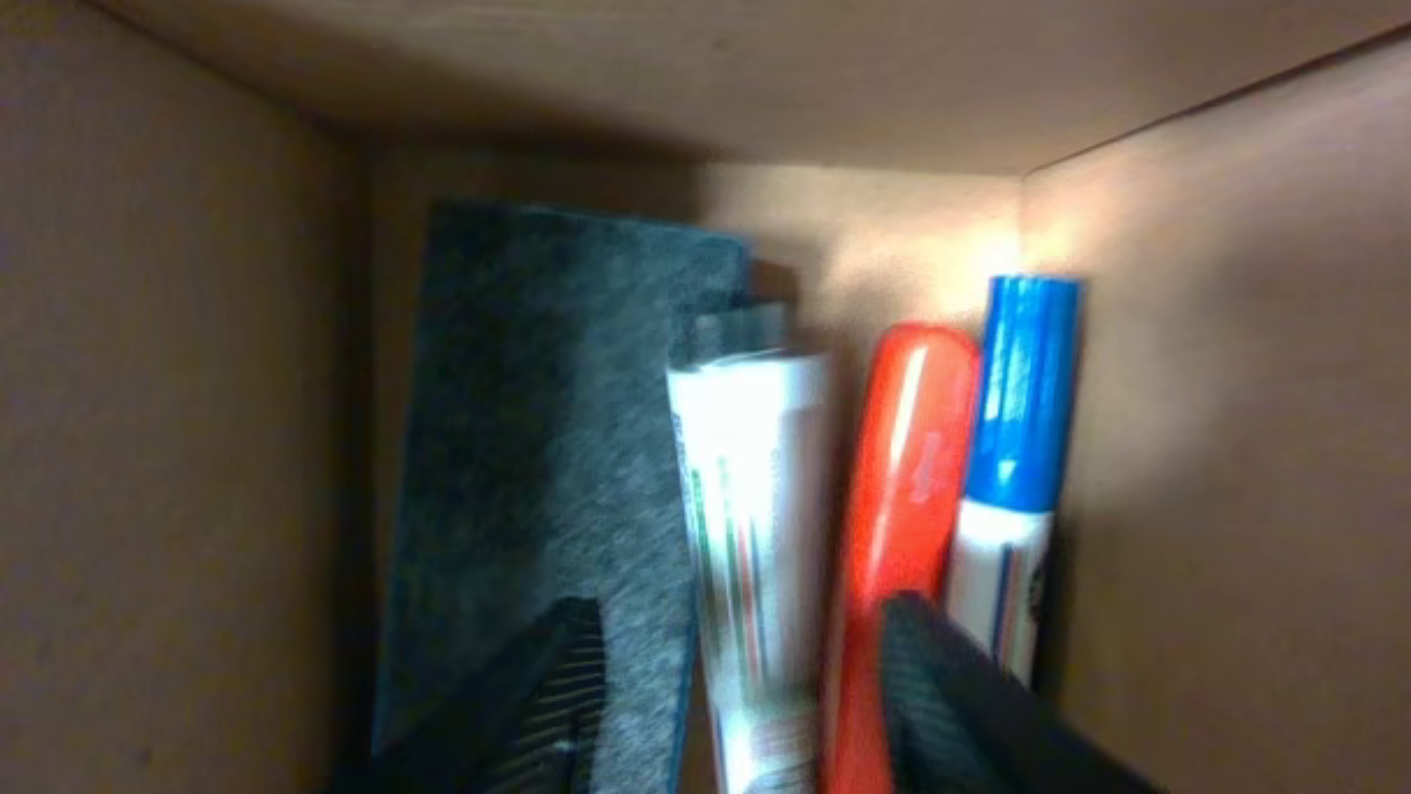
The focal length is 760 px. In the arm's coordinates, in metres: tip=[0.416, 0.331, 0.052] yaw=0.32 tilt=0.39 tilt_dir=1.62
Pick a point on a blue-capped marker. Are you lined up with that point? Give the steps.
Blue-capped marker: at (1003, 528)
Going straight down, the gripper lands at: (716, 577)
Offset right in the image ≈ 0.048 m
Offset up in the image ≈ 0.007 m
Image right, in the arm's axes = (cos(yaw), sin(yaw)) = (cos(0.32), sin(0.32)) = (0.949, 0.315)
Image up, in the arm's axes = (-sin(yaw), cos(yaw)) = (-0.315, 0.949)
Move = offset right × image right + offset up × image up = 0.048 × (0.949, 0.315) + 0.007 × (-0.315, 0.949) = (0.043, 0.022) m
Target = tip + move = (0.416, 0.331) + (0.043, 0.022) = (0.459, 0.353) m
Length of the move = √(0.043² + 0.022²) = 0.048 m
Lined up (within 0.02 m)? 0.048 ≥ 0.02, so no
